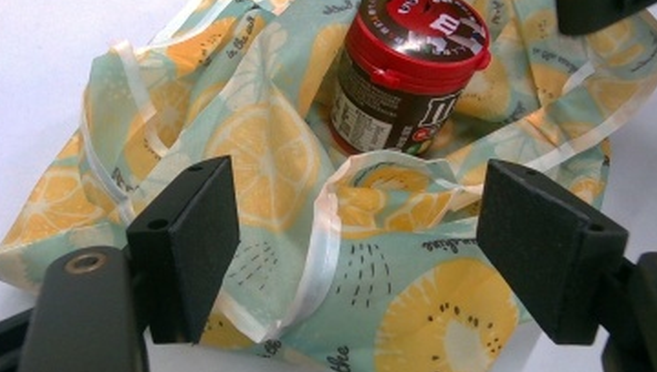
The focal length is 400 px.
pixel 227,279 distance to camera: 117 millimeters.
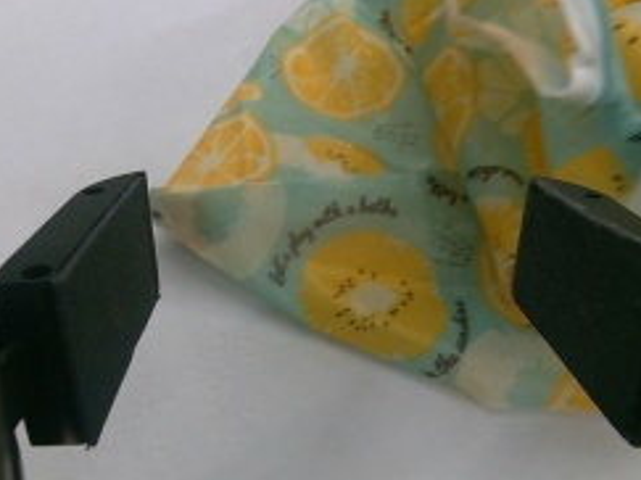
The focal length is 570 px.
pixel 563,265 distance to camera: 96 millimeters.
